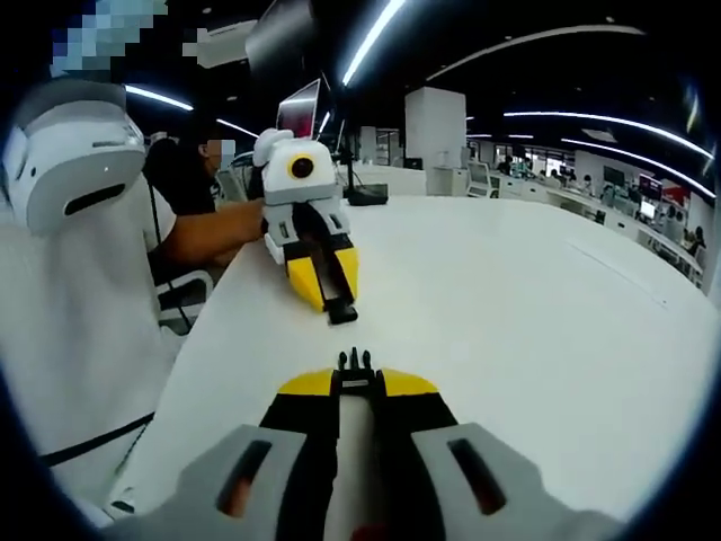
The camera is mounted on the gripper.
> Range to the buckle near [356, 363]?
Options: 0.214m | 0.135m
0.135m
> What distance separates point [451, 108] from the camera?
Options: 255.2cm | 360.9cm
360.9cm
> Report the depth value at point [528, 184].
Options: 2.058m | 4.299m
2.058m
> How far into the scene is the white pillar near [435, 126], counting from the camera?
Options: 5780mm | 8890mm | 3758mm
3758mm
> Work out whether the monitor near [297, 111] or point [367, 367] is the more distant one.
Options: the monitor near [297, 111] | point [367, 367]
the monitor near [297, 111]
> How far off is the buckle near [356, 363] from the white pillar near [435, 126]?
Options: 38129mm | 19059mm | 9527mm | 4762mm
4762mm
